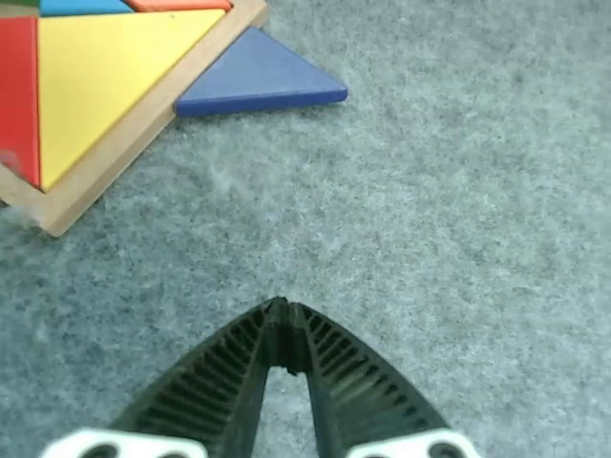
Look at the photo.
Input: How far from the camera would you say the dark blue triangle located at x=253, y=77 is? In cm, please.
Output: 16.8 cm
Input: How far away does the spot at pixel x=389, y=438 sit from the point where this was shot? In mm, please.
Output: 77 mm
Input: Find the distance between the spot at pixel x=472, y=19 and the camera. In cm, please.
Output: 19.9 cm
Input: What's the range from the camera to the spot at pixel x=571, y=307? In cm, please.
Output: 16.5 cm
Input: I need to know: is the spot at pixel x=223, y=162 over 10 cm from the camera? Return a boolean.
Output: True
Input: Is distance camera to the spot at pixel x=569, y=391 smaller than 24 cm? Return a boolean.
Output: True
